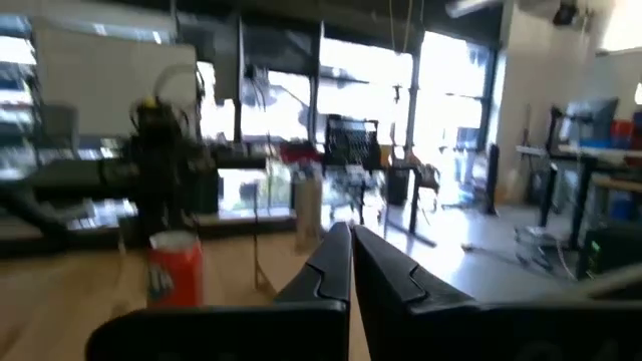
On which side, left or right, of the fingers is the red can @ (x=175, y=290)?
left
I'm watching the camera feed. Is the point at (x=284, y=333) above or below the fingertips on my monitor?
below
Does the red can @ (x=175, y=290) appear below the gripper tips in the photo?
yes
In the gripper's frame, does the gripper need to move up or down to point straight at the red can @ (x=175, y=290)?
down
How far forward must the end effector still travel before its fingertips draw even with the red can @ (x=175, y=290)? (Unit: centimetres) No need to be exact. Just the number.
20
